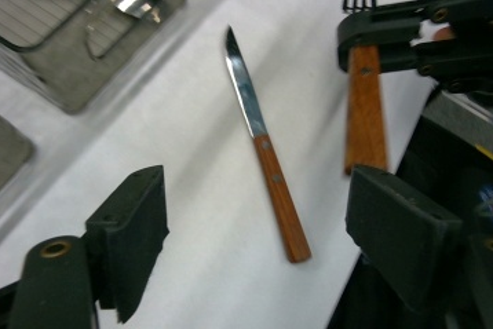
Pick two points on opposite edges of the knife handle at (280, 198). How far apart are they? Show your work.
Real span ≈ 9.6 cm
Endpoints: (260, 137), (301, 261)
Apparent span = √((301 - 260)² + (261 - 137)²) = 131 px
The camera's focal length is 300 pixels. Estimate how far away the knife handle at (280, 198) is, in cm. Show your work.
Depth = focal length · real span / apparent span = 300 · 9.6 / 131 = 22.0 cm
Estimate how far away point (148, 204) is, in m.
0.083
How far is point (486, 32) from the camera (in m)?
0.179
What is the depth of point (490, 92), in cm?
18.2
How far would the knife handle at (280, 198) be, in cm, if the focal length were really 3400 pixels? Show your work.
Depth = focal length · real span / apparent span = 3400 · 9.6 / 131 = 249.2 cm
